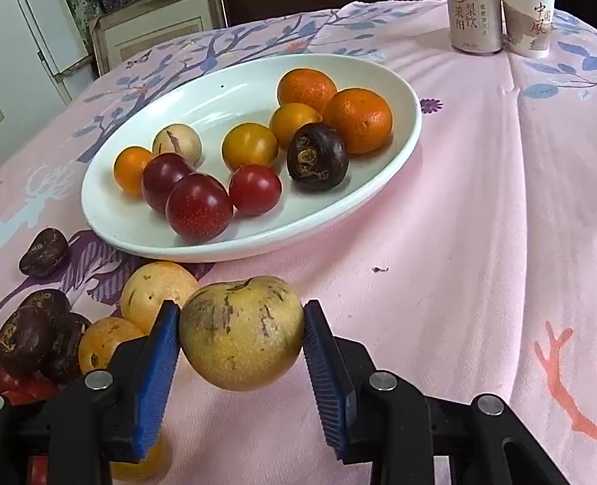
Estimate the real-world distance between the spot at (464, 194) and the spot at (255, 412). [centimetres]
Approximately 16.6cm.

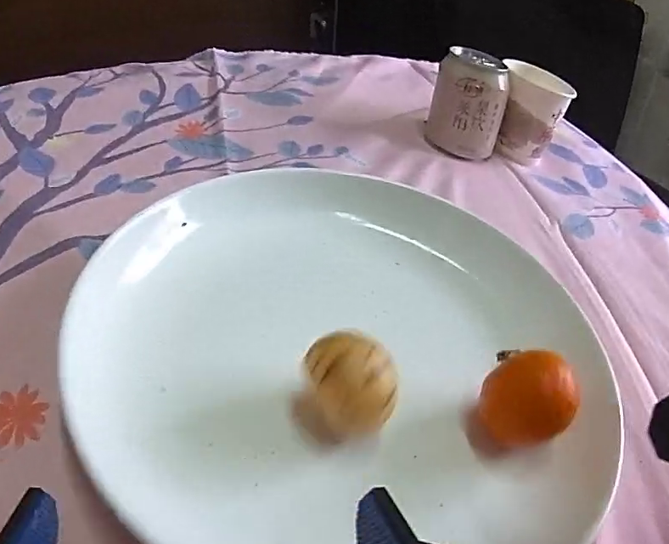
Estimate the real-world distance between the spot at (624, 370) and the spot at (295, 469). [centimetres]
Approximately 22.1cm.

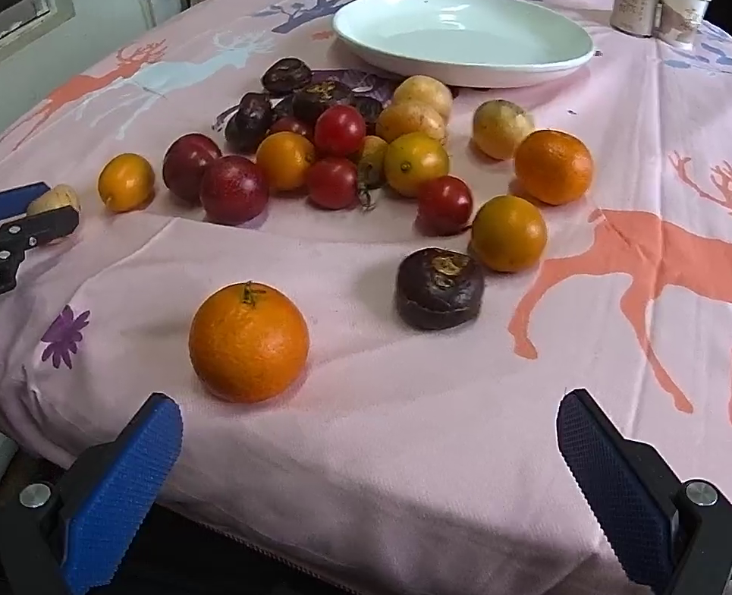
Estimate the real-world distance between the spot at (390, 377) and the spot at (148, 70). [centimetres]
Approximately 44.2cm.

